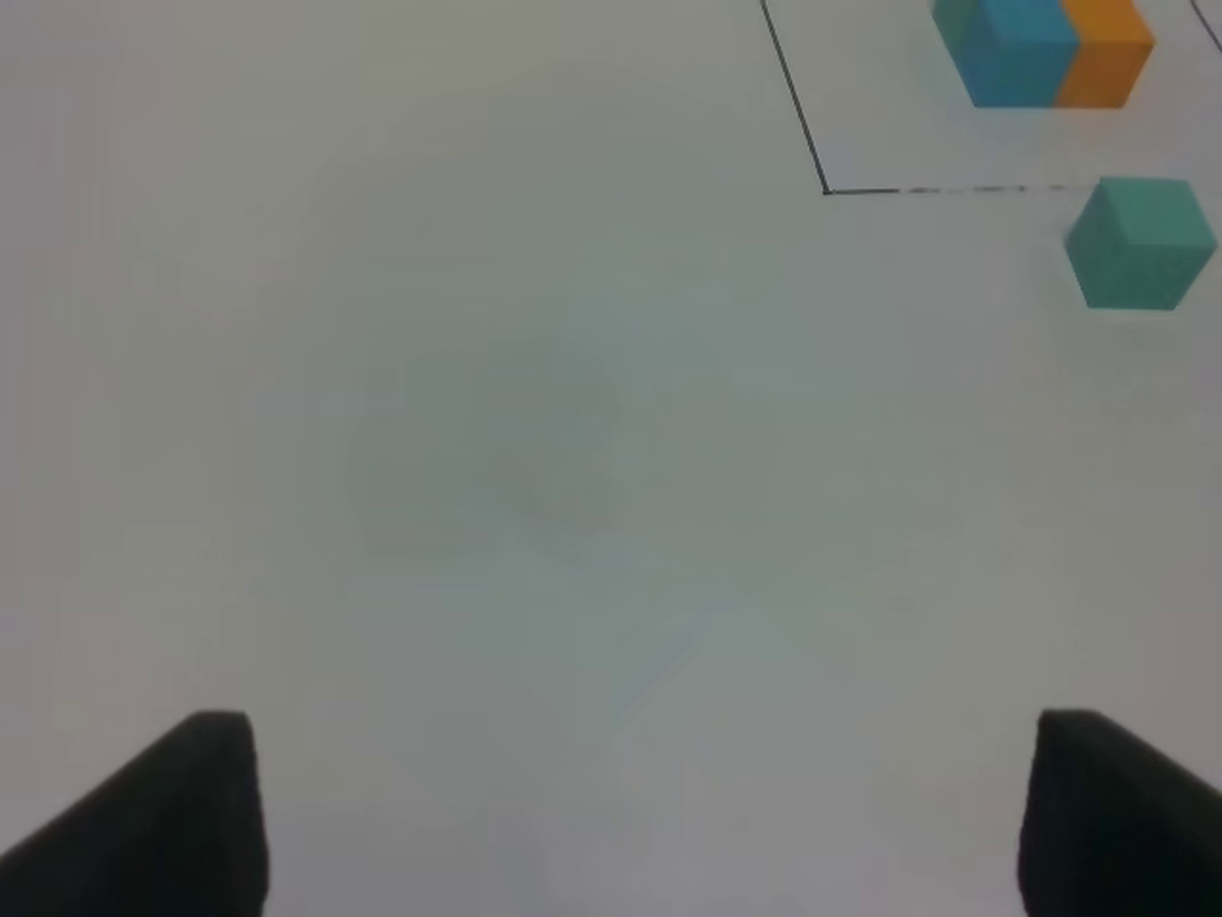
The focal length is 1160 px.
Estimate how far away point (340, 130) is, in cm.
51.7
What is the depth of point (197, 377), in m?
0.431
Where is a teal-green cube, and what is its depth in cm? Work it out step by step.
Position in the image: (1138, 243)
Endpoints: (1138, 307), (1143, 177)
Apparent size = √((1143 - 1138)² + (307 - 177)²) = 130 px
Actual size ≈ 5.3 cm
Depth = focal length × actual size / apparent size = 1160 × 5.3 / 130 = 47.3 cm
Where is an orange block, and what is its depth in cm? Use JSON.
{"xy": [1117, 39], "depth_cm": 54.6}
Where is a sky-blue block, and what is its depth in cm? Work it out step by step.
Position in the image: (1016, 52)
Endpoints: (953, 53), (1075, 53)
Apparent size = 1075 - 953 = 122 px
Actual size ≈ 5.8 cm
Depth = focal length × actual size / apparent size = 1160 × 5.8 / 122 = 55.1 cm
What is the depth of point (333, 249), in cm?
47.4
